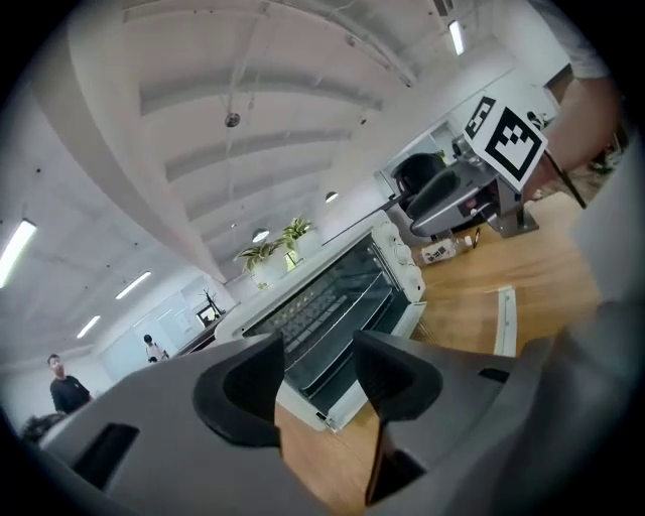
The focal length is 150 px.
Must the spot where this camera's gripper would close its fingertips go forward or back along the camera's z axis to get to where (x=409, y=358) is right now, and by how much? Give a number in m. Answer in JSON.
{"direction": "back", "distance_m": 0.060}

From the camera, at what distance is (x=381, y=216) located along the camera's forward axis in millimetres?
338

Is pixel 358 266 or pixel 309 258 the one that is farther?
pixel 358 266

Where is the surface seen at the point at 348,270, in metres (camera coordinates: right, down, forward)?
(0.089, 0.034, 0.458)

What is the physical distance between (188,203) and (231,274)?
309.9 centimetres

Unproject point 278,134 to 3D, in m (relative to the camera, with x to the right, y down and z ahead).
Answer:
(-0.901, -2.794, 2.771)

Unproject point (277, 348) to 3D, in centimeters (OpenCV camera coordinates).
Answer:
(-2.4, 5.2, 8.1)

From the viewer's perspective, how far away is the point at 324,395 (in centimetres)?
23.6

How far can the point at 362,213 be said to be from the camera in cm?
573.8

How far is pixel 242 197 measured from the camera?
3.729m

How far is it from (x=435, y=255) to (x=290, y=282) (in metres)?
0.495

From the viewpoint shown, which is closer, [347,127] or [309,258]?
[309,258]

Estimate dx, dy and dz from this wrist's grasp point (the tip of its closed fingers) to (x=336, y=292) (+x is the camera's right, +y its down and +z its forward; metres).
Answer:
(0.050, 0.062, 0.403)

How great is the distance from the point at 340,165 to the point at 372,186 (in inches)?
59.16

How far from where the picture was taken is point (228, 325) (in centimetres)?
16.5

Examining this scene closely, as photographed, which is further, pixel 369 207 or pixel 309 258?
pixel 369 207

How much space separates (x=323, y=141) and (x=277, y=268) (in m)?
5.005

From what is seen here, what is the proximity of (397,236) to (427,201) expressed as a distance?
0.530ft

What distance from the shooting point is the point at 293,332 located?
1.396 ft

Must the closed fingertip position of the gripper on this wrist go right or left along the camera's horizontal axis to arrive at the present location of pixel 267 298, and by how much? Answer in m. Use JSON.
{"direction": "left", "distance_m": 0.077}

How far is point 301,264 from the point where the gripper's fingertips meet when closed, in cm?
14.8

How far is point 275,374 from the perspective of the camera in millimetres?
78

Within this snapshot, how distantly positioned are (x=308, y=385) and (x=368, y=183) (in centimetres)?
645.6

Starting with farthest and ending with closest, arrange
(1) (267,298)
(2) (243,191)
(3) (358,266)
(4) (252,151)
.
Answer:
(2) (243,191)
(4) (252,151)
(3) (358,266)
(1) (267,298)

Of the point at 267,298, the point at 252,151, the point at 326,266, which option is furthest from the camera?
the point at 252,151

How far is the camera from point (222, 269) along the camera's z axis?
16.256 feet

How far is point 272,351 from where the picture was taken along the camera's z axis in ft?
0.250
